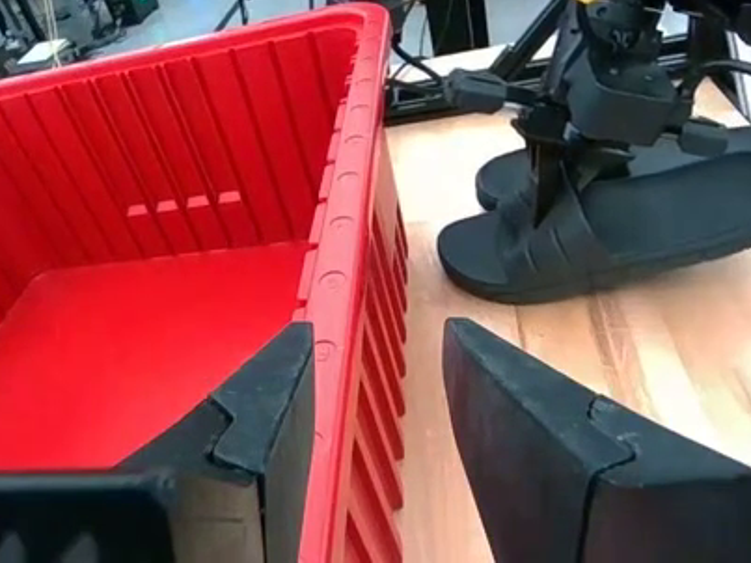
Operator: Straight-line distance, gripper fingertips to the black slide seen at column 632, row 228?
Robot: 35.6 cm
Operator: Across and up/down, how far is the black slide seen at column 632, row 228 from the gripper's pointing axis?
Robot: 19.9 cm right; 7.9 cm down
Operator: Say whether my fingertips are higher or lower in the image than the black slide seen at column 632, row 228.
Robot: lower
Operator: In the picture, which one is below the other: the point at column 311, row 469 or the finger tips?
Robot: the point at column 311, row 469
